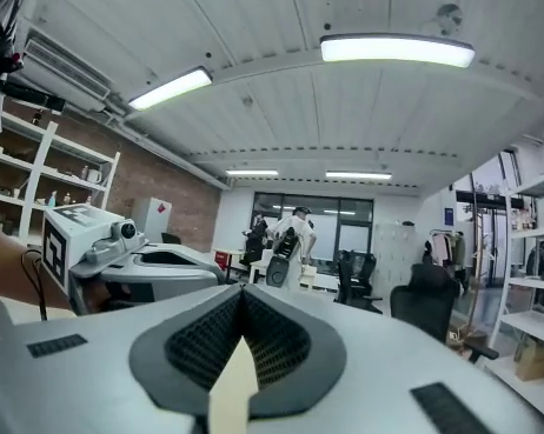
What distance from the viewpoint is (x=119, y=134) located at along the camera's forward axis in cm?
225.9

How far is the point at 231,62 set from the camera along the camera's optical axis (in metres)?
1.43

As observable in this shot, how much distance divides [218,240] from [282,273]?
373.2cm

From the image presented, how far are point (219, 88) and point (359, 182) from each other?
4.35 m

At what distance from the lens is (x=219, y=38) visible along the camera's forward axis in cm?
112.7

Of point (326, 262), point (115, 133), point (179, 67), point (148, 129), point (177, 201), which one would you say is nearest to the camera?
point (179, 67)

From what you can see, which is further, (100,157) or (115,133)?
(115,133)

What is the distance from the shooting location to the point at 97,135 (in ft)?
6.15

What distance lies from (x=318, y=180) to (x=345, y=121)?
2.76 m

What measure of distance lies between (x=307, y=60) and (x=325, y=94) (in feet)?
2.20

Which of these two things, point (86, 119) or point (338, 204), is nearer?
point (86, 119)

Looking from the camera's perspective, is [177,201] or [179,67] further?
[177,201]

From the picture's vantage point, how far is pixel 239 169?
3.88 metres

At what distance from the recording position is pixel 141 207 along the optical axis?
2.65 meters

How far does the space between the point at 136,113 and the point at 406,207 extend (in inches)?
248.12

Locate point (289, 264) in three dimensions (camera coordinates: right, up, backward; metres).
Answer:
(0.229, -0.619, -2.351)

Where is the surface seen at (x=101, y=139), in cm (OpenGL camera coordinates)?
(-278.9, 124.5, -196.5)

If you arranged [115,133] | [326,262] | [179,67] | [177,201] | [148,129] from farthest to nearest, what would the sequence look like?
[326,262] > [177,201] > [148,129] > [115,133] > [179,67]

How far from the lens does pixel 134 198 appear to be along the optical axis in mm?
2808

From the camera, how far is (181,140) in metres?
3.24

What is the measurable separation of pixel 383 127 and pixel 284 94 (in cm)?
156.7

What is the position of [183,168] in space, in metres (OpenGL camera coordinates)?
(-2.213, 1.192, -3.982)

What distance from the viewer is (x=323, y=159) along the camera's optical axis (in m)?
3.20
